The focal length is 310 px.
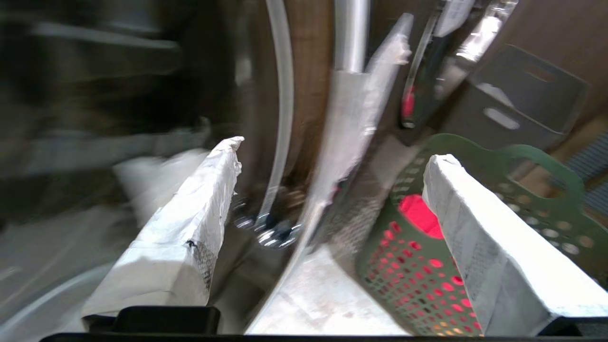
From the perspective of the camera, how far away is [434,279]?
477mm

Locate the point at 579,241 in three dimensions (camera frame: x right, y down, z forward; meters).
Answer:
(0.486, 0.117, 0.541)

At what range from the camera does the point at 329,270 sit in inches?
28.14

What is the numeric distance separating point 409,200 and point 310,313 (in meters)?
0.322

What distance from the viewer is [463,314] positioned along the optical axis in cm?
47.8

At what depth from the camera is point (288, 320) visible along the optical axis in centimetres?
63.2

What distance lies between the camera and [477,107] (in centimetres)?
76.9

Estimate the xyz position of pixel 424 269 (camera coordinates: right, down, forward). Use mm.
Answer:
(188, 146, 482)

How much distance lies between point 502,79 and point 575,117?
29.4 centimetres

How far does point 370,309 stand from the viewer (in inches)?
26.41

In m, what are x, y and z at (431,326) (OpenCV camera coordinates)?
(0.228, 0.270, 0.552)

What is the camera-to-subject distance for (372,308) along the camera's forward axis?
67.2 cm

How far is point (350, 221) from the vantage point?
0.799 metres

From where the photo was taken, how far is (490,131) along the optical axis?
0.781m

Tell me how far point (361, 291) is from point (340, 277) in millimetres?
54
